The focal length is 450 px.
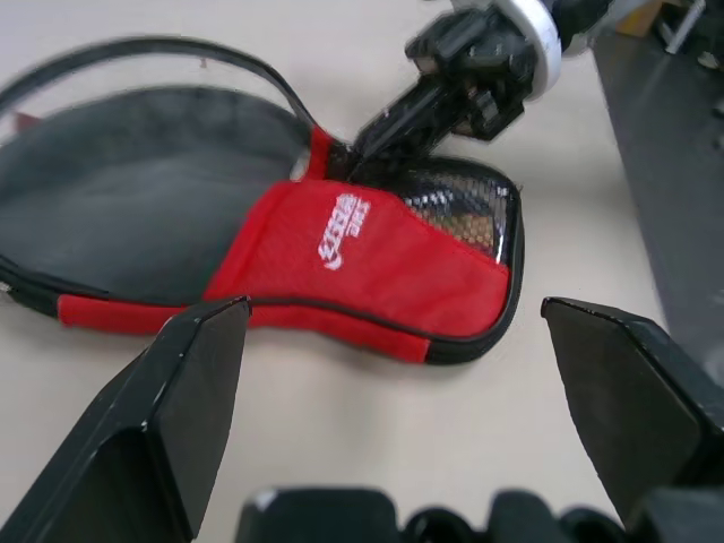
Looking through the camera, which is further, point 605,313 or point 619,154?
point 619,154

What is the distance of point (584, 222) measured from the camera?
0.259m

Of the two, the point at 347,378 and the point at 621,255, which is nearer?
the point at 347,378

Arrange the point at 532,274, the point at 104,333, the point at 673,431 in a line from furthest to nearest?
the point at 532,274 → the point at 104,333 → the point at 673,431

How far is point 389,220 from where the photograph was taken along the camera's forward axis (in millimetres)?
214

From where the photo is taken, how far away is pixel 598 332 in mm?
81

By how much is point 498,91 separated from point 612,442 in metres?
0.187

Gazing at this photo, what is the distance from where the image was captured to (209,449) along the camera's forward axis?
74 millimetres

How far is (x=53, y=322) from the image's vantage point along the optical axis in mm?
180

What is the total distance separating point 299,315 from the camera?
18.8 centimetres

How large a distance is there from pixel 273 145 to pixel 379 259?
0.326 ft

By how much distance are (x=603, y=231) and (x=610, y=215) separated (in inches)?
0.69

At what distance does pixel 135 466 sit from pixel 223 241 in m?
0.162

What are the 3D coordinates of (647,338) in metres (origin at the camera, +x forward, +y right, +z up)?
(0.071, 0.046, -0.009)

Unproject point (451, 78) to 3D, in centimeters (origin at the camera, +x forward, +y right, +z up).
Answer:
(21.1, 4.3, 9.6)

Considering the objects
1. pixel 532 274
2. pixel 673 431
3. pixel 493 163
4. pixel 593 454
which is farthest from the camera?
pixel 493 163

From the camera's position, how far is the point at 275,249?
0.658ft

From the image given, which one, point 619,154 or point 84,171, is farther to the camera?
point 619,154

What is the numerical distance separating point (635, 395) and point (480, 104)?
0.607ft

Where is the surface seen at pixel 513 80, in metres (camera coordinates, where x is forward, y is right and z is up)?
(0.209, 0.072, 0.095)

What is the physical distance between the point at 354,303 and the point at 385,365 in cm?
2.9

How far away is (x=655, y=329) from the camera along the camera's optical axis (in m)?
0.074

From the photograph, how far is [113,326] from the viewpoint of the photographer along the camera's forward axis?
0.176 metres
